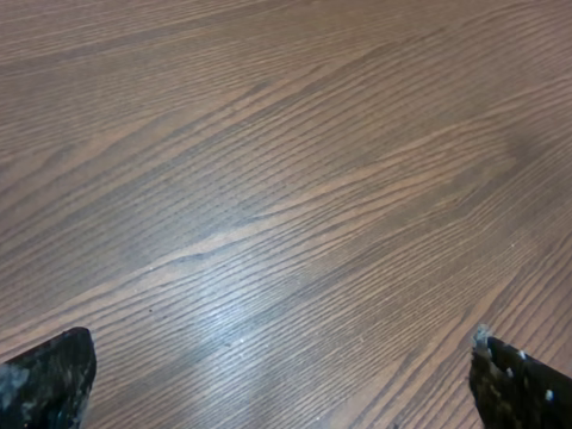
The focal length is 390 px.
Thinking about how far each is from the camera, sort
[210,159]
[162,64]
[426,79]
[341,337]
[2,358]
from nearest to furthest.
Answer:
[2,358] < [341,337] < [210,159] < [162,64] < [426,79]

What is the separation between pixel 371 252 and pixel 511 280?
0.150 m

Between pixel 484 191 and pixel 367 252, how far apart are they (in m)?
0.160

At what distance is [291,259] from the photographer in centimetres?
32.6

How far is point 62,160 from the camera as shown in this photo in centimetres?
30.8

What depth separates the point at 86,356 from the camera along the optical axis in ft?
0.302

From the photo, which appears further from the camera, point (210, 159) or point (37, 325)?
point (210, 159)

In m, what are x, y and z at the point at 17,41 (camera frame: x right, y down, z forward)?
(-0.234, -0.151, 0.336)

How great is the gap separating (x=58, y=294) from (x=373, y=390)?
24.6 cm

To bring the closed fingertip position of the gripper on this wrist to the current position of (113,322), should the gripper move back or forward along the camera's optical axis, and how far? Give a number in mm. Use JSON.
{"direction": "forward", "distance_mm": 180}

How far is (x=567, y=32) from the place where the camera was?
1.816 ft

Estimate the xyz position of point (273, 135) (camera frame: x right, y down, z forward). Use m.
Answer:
(-0.012, -0.075, 0.366)

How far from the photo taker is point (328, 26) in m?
0.436

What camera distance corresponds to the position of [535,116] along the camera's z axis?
47.0 centimetres

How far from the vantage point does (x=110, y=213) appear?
30.2cm

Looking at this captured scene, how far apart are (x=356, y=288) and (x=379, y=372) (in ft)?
0.225

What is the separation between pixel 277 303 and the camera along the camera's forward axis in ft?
1.016

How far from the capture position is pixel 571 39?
1.804 feet

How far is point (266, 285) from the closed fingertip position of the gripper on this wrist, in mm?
219

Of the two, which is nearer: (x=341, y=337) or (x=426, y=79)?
(x=341, y=337)

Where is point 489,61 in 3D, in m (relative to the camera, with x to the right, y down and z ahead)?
(0.258, -0.194, 0.486)

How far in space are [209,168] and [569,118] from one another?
18.07 inches

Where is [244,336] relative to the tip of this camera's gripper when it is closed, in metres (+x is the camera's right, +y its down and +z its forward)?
(-0.031, 0.059, 0.200)

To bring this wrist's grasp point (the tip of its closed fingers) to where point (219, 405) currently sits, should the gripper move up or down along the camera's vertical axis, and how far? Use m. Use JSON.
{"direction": "down", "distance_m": 0.102}

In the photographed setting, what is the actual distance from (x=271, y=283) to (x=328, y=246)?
6.1 cm

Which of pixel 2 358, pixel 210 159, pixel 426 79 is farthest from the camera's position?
pixel 426 79
